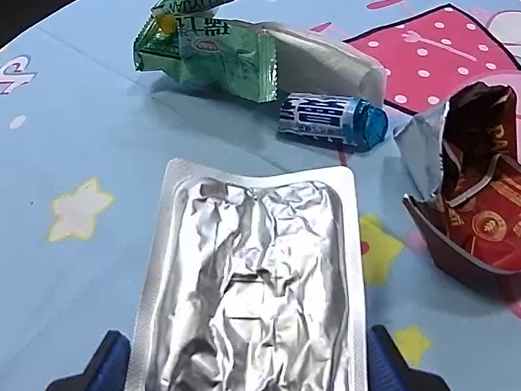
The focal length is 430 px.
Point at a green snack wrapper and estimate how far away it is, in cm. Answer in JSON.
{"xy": [208, 44], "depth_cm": 19.1}
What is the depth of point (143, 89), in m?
0.246
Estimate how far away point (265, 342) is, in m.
0.112
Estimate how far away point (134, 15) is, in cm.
31.1
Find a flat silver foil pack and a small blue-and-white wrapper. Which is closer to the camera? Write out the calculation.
Flat silver foil pack: pixel (255, 298), depth: about 11.9 cm
Small blue-and-white wrapper: pixel (331, 116), depth: about 18.1 cm
Comparison: 11.9 < 18.1
Closer to the camera: flat silver foil pack
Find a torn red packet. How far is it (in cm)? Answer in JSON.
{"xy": [491, 207], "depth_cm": 15.2}
